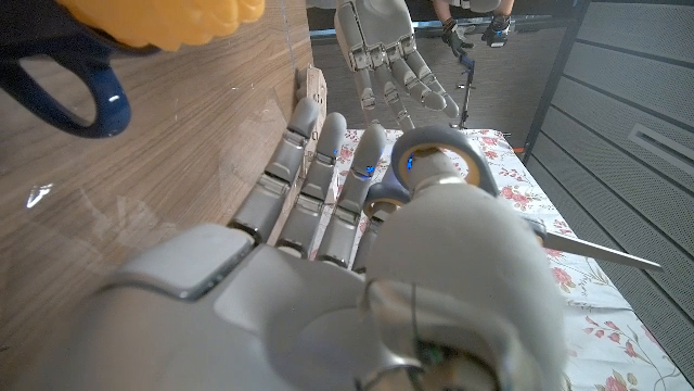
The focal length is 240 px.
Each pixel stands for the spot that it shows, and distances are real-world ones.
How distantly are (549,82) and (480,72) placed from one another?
1.777ft

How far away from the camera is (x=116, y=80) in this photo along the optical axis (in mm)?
132

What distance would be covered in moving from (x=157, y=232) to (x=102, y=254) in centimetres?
5.2

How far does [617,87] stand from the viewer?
1407 mm

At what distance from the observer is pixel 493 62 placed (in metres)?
1.865

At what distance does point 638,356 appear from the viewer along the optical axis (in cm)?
52.6

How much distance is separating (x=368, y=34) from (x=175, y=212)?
0.970 ft

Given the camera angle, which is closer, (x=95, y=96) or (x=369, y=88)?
(x=95, y=96)

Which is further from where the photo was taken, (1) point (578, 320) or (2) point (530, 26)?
(2) point (530, 26)

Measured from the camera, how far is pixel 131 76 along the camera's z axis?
0.734ft

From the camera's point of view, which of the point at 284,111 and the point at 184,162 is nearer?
the point at 184,162

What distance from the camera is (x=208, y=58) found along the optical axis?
325 mm

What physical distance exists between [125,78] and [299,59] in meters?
0.565

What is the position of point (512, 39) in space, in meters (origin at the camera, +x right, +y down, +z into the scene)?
(1.187, -1.117, 1.780)

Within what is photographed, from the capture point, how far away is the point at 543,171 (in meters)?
2.017

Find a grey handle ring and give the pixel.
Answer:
[412, 142]

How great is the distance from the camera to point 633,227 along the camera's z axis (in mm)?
1299

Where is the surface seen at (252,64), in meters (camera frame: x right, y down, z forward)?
(-0.181, -0.234, 0.439)
